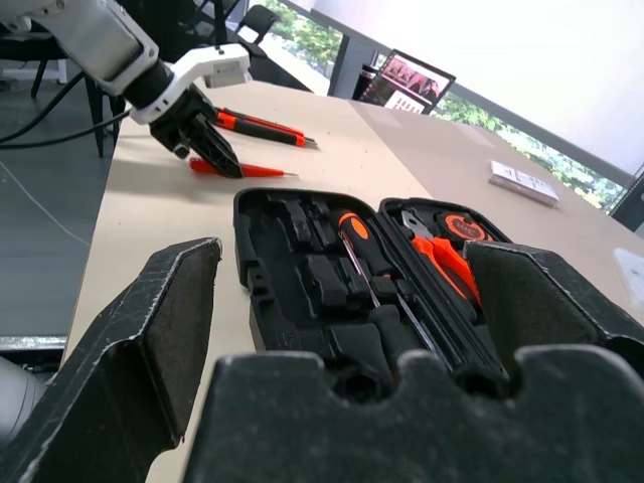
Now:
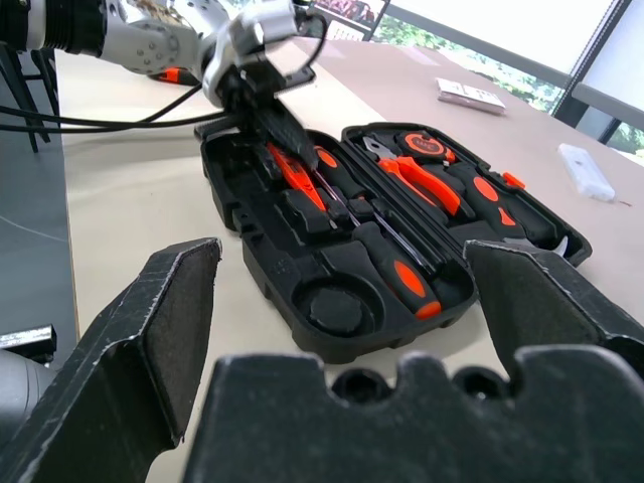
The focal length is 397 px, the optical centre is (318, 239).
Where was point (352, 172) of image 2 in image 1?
[383, 247]
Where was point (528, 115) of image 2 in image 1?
[583, 211]
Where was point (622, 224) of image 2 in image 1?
out of view
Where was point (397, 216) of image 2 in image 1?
[422, 303]
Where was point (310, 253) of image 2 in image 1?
[319, 328]
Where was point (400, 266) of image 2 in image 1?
hidden
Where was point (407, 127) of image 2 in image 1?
[449, 207]
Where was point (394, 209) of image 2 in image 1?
[420, 294]
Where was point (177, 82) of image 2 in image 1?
[233, 129]
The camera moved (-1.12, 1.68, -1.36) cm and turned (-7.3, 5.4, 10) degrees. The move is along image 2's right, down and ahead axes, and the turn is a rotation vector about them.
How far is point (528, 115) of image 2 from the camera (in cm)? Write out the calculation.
Match in image 1: (583, 211)
Lens distortion: small
Without the rotation = (583, 211) rotated by (7.3, -5.4, -10) degrees = (525, 121)
Shift in y = 121 - 115 = 6 px, too small to triangulate
Estimated depth: about 72.2 cm
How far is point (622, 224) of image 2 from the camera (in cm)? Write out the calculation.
Match in image 1: out of view, so can't triangulate
Estimated depth: about 45.7 cm
